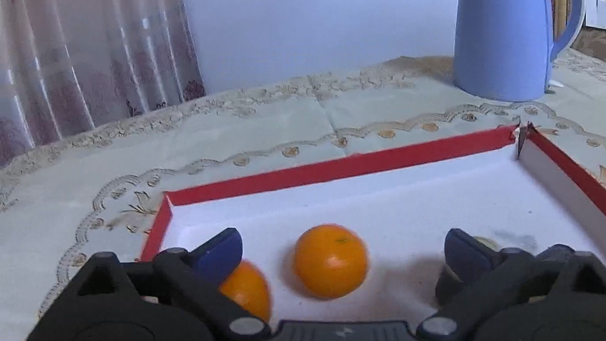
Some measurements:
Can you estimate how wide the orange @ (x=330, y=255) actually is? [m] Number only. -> 0.040
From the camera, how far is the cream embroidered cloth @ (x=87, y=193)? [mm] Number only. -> 306
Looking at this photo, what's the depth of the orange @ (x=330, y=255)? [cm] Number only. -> 16.6
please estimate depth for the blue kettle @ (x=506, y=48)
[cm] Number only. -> 38.9
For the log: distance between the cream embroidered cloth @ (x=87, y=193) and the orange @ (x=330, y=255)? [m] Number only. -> 0.333
